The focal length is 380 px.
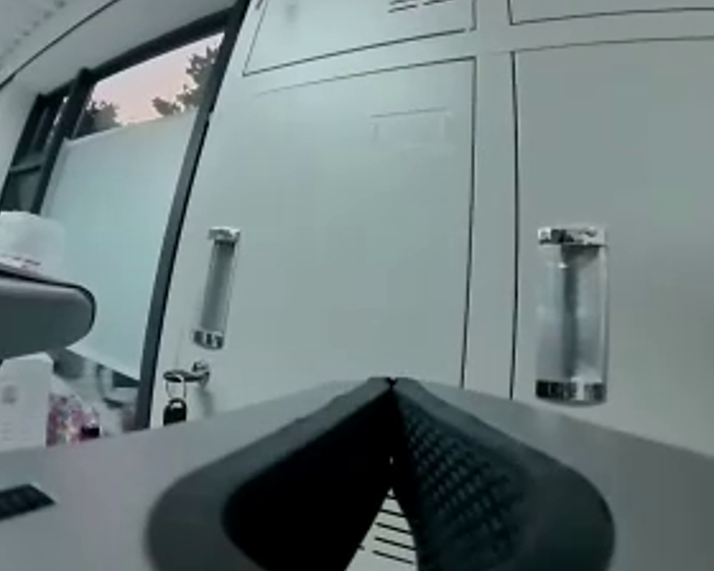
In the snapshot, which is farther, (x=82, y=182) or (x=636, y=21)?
(x=82, y=182)

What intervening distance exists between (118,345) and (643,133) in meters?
1.91

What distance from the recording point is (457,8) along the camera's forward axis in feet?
0.90

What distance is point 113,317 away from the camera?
1.66 m

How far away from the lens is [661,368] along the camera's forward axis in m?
0.19

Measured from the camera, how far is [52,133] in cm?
230.7

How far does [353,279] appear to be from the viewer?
28.6 cm

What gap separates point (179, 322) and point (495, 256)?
0.29 m

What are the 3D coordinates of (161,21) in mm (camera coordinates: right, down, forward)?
(-1170, -1435, 1777)

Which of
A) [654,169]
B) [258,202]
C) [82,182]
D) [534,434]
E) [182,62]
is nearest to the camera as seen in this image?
[534,434]

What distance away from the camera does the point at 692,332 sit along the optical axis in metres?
0.18

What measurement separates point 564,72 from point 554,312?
17.5cm

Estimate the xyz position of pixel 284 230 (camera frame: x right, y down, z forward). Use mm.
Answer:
(-61, -44, 321)

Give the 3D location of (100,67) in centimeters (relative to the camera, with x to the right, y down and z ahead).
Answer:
(-189.3, -144.5, 224.4)

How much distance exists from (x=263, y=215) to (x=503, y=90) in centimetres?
22.5

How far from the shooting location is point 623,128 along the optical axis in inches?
8.17

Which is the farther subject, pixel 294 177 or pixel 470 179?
pixel 294 177

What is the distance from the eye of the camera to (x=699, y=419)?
0.18 m

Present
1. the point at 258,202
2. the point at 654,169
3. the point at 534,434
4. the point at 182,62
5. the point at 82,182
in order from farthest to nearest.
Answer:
the point at 82,182
the point at 182,62
the point at 258,202
the point at 654,169
the point at 534,434

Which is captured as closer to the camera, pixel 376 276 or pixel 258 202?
pixel 376 276

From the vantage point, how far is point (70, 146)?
2243mm

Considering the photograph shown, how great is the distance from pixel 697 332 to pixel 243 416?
0.24 metres

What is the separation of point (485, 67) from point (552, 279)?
17.1 centimetres
